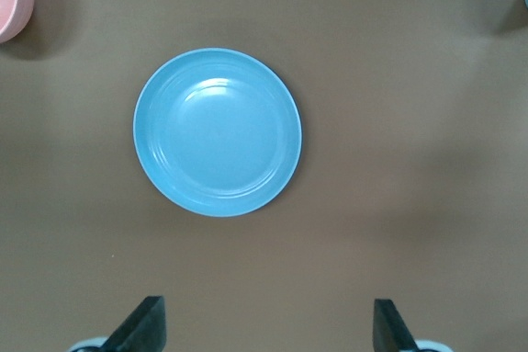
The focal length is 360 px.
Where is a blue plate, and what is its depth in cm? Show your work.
Pixel: (217, 128)
Opposite edges: (217, 49), (217, 216)
Size in pixels = 216 - 49 = 167 px
True size: about 20.2 cm
Distance from the camera = focal length * true size / size in pixels = 360 * 20.2 / 167 = 43.5 cm
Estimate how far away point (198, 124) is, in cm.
43.5
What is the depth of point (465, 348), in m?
0.513
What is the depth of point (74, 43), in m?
0.418
